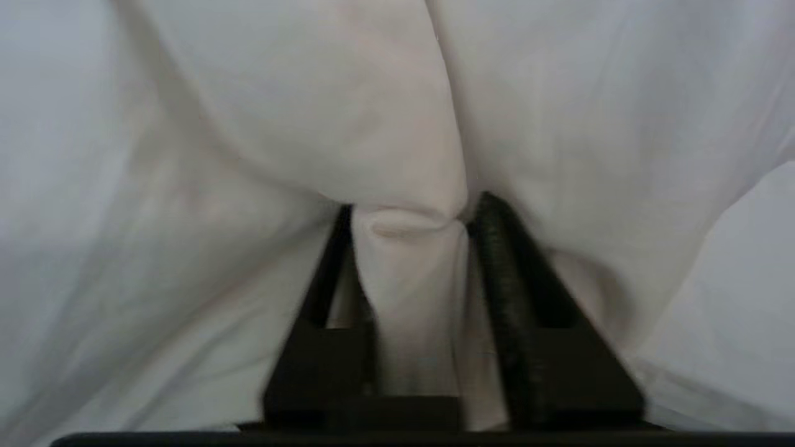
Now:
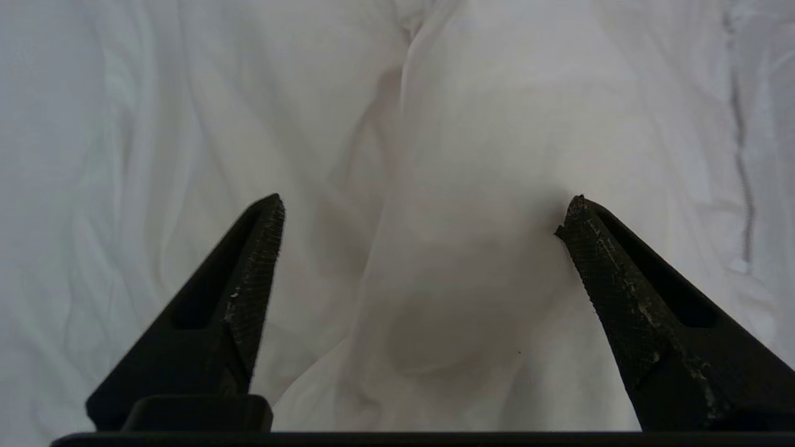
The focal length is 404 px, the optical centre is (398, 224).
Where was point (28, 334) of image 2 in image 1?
out of view
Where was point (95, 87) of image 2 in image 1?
out of view
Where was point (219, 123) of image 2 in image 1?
out of view
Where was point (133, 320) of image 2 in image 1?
out of view
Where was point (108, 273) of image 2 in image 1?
out of view
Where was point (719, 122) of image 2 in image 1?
out of view
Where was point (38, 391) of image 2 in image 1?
out of view
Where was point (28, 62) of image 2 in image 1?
out of view
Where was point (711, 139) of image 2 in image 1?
out of view
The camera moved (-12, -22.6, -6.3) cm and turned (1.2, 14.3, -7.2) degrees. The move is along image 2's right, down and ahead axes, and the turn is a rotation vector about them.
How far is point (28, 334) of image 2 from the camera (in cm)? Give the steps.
Same point in image 1: out of view, so can't triangulate
Depth ≈ 19.9 cm
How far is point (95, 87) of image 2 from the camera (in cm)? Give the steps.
Same point in image 1: out of view, so can't triangulate
Depth ≈ 23.6 cm
